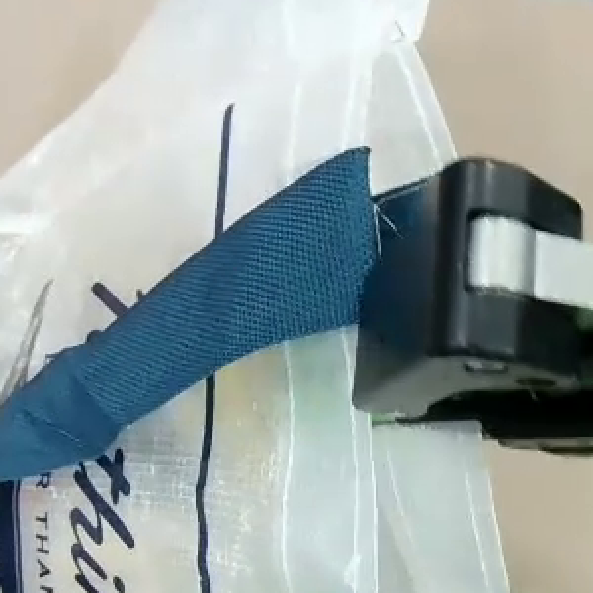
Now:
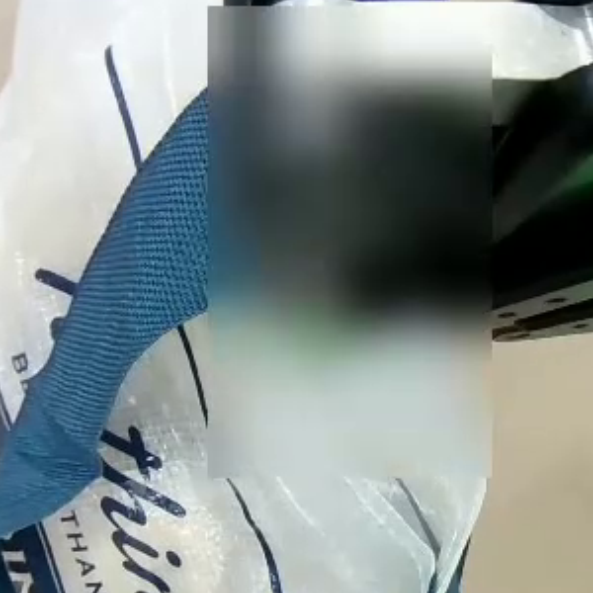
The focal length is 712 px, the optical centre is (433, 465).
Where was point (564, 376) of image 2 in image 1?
[515, 475]
